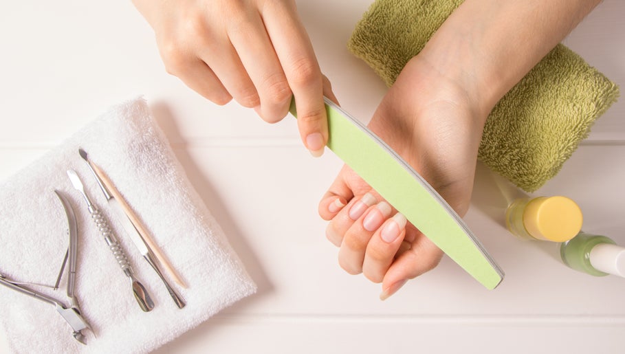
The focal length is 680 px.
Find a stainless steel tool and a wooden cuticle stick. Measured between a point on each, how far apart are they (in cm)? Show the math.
Stainless steel tool: at (133, 234), depth ≈ 43.8 cm
Wooden cuticle stick: at (137, 225), depth ≈ 43.7 cm
Gap across the image ≈ 0.6 cm
Depth gap = 43.8 - 43.7 = 0.1 cm
Straight-line distance = sqrt(gap across the image^2 + depth gap^2) = sqrt(0.6^2 + 0.1^2) = 0.6 cm
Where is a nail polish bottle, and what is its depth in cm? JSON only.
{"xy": [544, 218], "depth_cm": 40.9}
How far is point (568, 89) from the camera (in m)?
0.409
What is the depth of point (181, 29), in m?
0.363
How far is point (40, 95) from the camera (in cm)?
46.0
